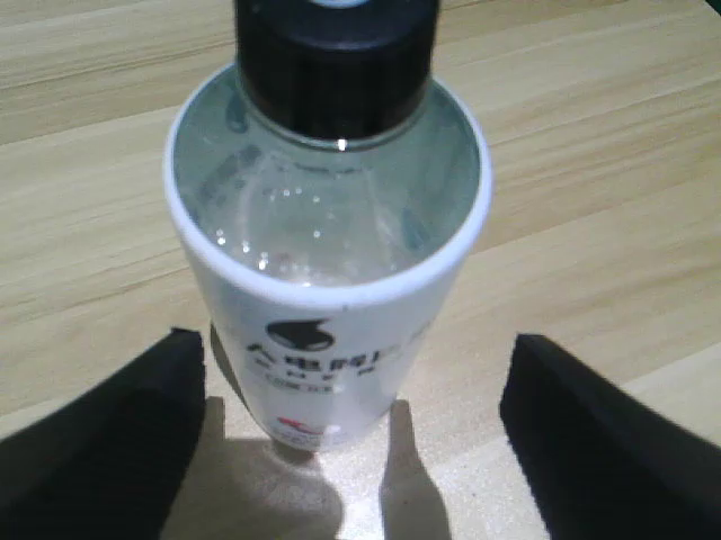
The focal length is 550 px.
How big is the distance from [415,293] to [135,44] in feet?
0.987

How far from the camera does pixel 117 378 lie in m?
0.094

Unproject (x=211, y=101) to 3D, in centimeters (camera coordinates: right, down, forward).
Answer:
(-2.8, -2.8, 10.7)

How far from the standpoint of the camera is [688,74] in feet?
1.154

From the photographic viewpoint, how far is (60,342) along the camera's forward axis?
23.8 centimetres

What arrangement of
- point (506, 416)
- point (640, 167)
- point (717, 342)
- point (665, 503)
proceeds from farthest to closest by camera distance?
point (640, 167) > point (717, 342) > point (506, 416) > point (665, 503)

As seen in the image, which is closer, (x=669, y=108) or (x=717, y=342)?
(x=717, y=342)

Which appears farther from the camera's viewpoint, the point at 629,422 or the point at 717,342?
the point at 717,342

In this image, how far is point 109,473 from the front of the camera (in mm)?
78

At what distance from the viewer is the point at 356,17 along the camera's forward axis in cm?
7.3

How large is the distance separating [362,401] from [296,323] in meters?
0.064

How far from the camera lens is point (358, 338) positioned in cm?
10.9

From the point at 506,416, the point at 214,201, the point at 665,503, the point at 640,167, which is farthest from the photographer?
the point at 640,167

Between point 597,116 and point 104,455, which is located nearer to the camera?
point 104,455

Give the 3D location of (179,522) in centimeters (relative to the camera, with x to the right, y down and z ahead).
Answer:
(-6.6, 10.2, 20.8)

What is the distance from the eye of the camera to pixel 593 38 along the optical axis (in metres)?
0.362

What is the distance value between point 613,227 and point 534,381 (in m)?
0.209

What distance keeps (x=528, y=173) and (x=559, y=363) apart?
21.7cm

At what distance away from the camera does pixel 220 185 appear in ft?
0.318

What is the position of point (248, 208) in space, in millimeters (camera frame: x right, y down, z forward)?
(-19, -7, 95)

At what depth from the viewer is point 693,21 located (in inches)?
14.93

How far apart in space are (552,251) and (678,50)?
19.0 cm

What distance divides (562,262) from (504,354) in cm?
6.0
